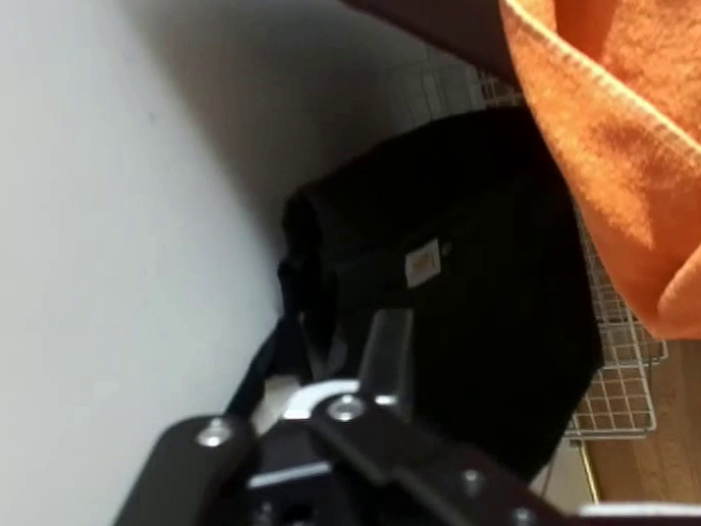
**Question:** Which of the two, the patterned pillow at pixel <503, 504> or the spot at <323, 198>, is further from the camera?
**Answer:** There isn't a patterned pillow in this view.

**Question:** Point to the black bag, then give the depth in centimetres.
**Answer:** <460, 314>, 76.3 cm

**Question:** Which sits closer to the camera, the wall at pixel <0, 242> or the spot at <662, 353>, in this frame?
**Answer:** the wall at pixel <0, 242>

